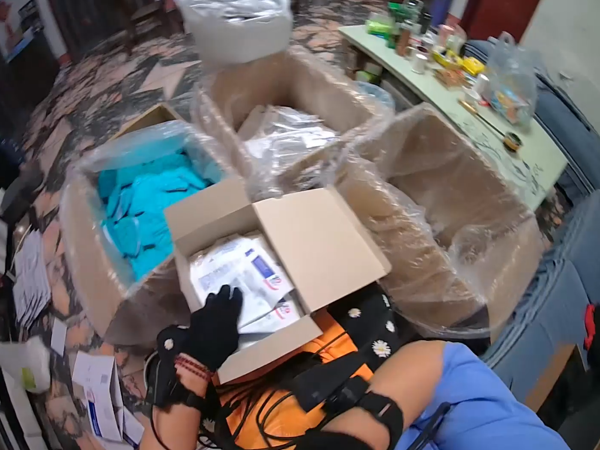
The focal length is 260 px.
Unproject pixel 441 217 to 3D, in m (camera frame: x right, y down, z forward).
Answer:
(0.556, -0.028, 0.929)

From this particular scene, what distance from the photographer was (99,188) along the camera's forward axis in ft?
2.42

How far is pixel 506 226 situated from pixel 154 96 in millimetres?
2201

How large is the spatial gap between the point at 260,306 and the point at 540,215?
172.8 cm

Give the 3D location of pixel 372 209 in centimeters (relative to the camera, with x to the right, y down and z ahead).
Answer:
(18.5, -3.9, 65.0)

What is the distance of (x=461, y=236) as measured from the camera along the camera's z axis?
2.820 ft

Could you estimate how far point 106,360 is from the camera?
2.947 ft

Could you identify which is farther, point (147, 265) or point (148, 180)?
point (148, 180)

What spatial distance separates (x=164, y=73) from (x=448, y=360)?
92.23 inches

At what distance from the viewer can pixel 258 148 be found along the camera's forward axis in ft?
2.90

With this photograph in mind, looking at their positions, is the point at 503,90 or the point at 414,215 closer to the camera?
the point at 414,215

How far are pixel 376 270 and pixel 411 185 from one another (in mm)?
621

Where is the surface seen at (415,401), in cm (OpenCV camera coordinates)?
(9.7, 15.2, 17.3)

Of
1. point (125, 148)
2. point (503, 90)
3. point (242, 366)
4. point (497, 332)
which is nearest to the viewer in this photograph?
point (242, 366)

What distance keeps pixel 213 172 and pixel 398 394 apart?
0.68 metres

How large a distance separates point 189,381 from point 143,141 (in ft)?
2.33

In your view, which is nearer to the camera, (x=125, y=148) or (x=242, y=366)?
(x=242, y=366)

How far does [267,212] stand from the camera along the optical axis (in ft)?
1.77

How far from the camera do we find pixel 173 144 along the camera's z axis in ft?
2.35

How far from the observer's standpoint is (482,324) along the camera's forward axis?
0.53 metres

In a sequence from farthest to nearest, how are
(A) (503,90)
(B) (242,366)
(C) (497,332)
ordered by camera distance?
1. (A) (503,90)
2. (C) (497,332)
3. (B) (242,366)

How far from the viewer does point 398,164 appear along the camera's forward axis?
97.4cm

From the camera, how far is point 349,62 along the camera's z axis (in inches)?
51.31
